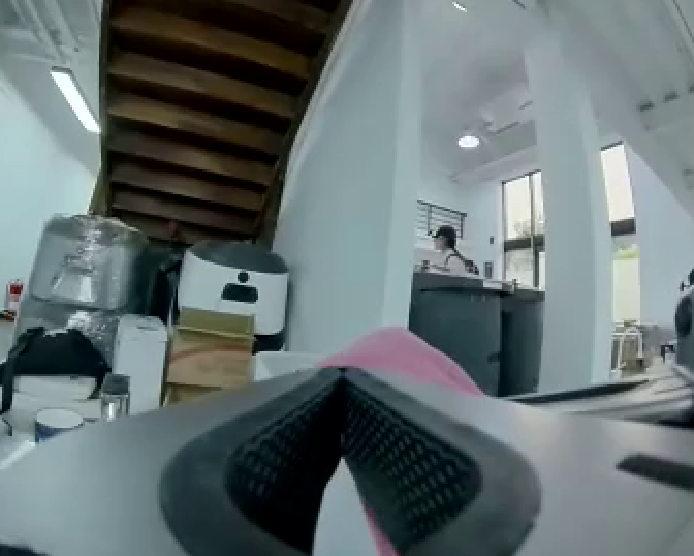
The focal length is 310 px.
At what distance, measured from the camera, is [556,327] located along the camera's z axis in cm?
122.0

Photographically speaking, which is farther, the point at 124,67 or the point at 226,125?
the point at 226,125

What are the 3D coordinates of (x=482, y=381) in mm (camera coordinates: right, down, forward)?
(561, 446, 1259)

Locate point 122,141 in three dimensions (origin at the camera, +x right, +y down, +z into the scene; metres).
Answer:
(-1.497, -0.846, 1.654)

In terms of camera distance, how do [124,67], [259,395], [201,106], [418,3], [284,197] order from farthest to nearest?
1. [284,197]
2. [201,106]
3. [124,67]
4. [418,3]
5. [259,395]

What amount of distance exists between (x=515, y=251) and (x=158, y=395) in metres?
7.577

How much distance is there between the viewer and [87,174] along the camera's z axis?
3.599 meters

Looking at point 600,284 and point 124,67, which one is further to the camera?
point 124,67

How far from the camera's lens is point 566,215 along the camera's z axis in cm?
119.6

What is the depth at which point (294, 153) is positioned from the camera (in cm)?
233.9

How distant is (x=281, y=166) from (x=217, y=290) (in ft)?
3.451

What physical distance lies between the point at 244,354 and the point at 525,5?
2.091 meters

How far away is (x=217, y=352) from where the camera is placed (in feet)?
3.773

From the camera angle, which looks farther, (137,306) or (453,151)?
(453,151)

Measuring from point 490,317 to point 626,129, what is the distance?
7.464ft

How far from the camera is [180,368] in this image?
1083 millimetres

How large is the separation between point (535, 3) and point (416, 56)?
924 mm

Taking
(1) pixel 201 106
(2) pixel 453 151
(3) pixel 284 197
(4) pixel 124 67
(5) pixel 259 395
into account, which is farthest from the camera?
(2) pixel 453 151

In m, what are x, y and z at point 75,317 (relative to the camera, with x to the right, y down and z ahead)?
(-1.183, 0.223, 1.129)

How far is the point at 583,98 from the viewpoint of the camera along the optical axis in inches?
45.72

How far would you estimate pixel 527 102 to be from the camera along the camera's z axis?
5.137 meters

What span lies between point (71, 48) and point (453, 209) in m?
6.704

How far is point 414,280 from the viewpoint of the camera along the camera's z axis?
43.53 inches
